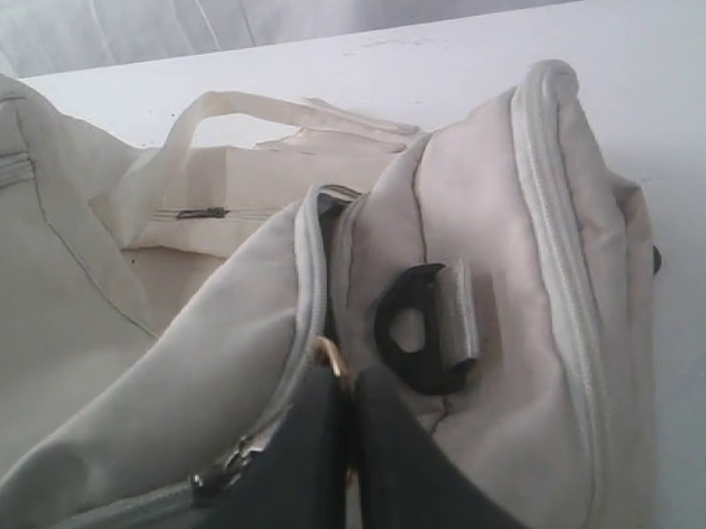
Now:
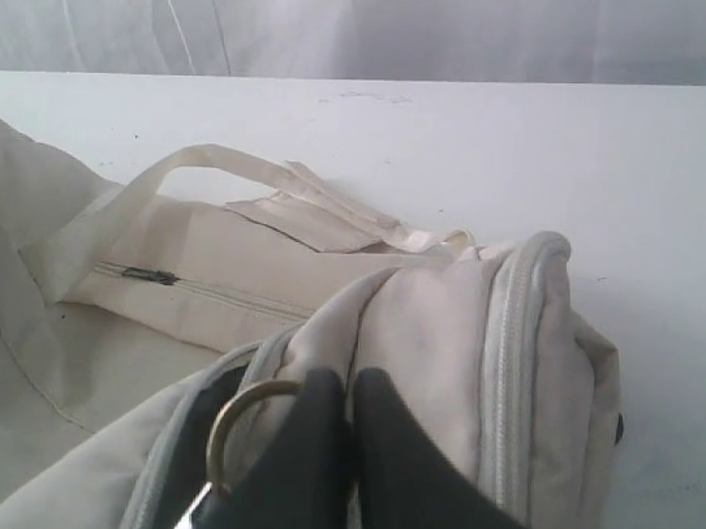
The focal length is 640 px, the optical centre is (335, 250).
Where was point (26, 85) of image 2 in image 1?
[66, 84]
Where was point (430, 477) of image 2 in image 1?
on the gripper
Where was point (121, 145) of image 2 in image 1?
[159, 122]
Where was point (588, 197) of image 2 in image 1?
[624, 95]
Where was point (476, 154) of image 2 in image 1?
[504, 73]
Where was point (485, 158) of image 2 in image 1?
[514, 75]
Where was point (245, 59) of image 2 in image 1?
[267, 26]
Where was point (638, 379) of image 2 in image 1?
[691, 258]
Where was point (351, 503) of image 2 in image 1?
on the gripper
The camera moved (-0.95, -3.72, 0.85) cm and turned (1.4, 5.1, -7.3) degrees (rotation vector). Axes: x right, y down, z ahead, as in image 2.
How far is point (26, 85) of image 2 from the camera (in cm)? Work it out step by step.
In image 1: (66, 84)
Lens distortion: small
Without the rotation = (66, 84) rotated by (-1.4, -5.1, 7.3) degrees = (22, 57)
Disparity in y = 57 - 85 = -28 px
Pixels from centre = 57 - 250 = -193 px
Depth = (focal length * move down - pixels from centre * move ahead) / disparity = (640 * (-3.72) - (-193) * 0.85) / (-28) = (-2380.8 - (-164.05)) / (-28) = -2216.75 / (-28) = 79.2 cm
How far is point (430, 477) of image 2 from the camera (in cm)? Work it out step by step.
In image 1: it moves with the camera, so can't triangulate
Depth ≈ 8.0 cm
